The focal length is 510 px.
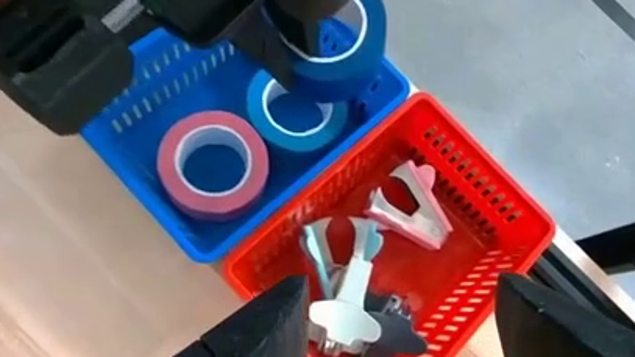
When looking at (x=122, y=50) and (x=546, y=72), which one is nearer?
(x=122, y=50)

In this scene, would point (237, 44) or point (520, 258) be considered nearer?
point (237, 44)

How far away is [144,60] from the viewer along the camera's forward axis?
28.0 cm

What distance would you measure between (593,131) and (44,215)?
4.558 ft

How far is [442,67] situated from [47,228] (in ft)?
3.91

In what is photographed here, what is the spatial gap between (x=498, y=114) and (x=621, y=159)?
1.219 ft

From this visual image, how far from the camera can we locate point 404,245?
0.31 metres

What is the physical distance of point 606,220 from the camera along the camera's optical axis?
124.3cm

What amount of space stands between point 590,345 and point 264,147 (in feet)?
0.79

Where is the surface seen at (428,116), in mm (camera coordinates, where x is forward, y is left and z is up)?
(291, -65, 36)

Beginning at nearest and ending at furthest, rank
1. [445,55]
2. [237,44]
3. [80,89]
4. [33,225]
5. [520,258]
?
[80,89] < [237,44] < [520,258] < [33,225] < [445,55]

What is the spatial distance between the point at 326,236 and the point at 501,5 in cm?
136.1

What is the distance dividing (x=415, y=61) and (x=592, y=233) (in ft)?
2.09

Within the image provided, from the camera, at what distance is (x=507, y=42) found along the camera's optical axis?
1.39 meters

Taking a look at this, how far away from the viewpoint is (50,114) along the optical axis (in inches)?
5.93

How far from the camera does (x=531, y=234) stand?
27.8 cm

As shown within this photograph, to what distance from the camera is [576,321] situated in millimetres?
75

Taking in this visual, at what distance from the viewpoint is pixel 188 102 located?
0.32 m

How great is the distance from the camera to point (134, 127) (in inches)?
12.26

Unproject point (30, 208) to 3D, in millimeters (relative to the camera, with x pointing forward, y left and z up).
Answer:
(294, 159, -17)

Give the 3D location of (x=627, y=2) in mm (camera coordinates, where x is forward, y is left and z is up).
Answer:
(1517, -970, 552)

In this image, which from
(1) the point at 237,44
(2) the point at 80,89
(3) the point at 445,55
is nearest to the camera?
(2) the point at 80,89
